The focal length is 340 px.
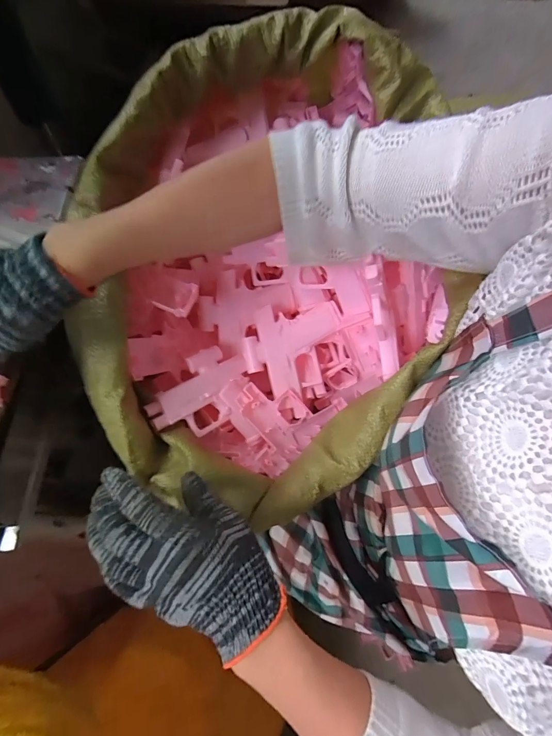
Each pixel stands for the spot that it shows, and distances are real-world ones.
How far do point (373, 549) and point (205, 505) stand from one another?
22.9 centimetres

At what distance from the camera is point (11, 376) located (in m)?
0.279

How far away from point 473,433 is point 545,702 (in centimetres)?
14.9

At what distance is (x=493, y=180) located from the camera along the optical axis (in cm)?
20.8

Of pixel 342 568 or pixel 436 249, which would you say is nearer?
pixel 436 249

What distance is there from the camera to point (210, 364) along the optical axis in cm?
41.5

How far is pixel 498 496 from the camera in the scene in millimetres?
224

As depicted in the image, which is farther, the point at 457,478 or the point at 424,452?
the point at 457,478

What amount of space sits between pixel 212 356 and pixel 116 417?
13.7 cm

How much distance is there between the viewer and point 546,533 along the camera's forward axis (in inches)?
7.62

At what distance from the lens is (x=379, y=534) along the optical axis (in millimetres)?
384

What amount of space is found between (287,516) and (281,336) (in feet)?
0.674

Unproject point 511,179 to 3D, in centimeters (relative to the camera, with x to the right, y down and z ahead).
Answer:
(14.0, -11.1, 20.3)

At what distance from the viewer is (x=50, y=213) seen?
0.380 m

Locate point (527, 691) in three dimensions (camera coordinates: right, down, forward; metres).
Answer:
(0.147, 0.190, 0.201)

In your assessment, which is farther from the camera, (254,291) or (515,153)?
(254,291)

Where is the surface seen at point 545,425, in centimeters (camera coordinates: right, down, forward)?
(15.8, 3.4, 20.1)

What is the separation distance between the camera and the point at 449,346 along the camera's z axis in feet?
1.036

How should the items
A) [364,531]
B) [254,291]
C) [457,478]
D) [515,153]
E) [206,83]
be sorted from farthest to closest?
[254,291] → [364,531] → [206,83] → [457,478] → [515,153]

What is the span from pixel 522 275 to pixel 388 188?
0.105 m

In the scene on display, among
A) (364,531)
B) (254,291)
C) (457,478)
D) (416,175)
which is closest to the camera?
(416,175)

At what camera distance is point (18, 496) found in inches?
20.76

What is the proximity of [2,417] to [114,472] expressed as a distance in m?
0.109
